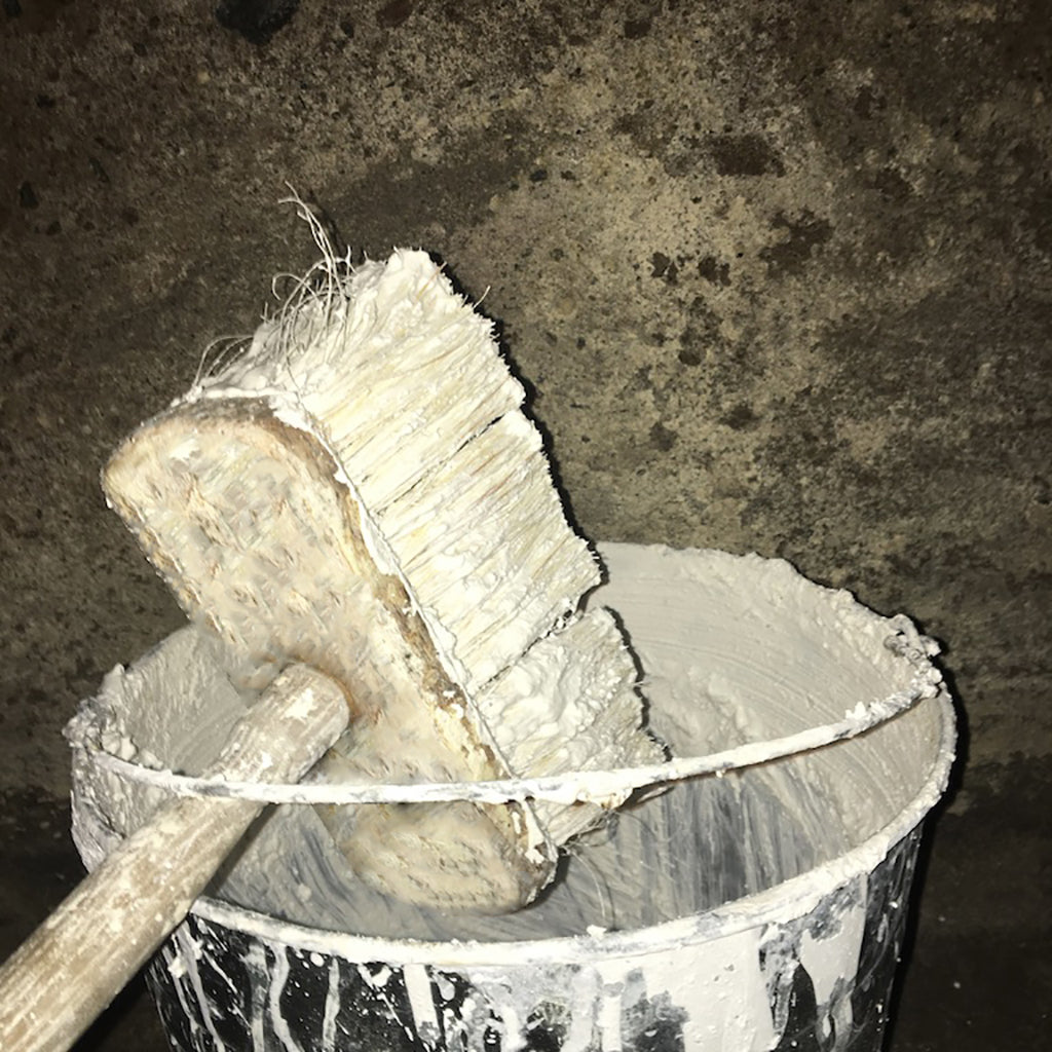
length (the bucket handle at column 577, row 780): 23.8 cm
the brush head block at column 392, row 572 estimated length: 20.2 cm
